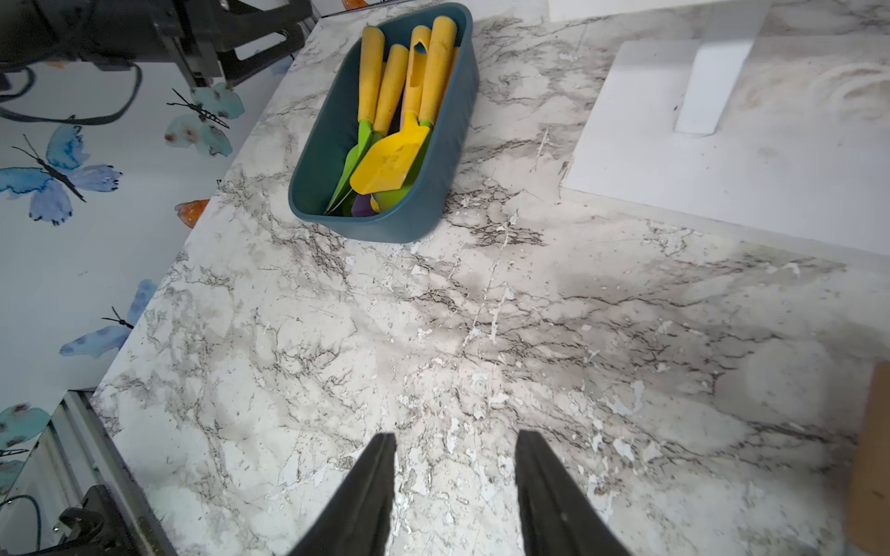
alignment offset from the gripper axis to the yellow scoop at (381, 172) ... left 0.07m / up 0.04m
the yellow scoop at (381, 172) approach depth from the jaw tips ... 0.25m
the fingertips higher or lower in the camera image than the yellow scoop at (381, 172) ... lower
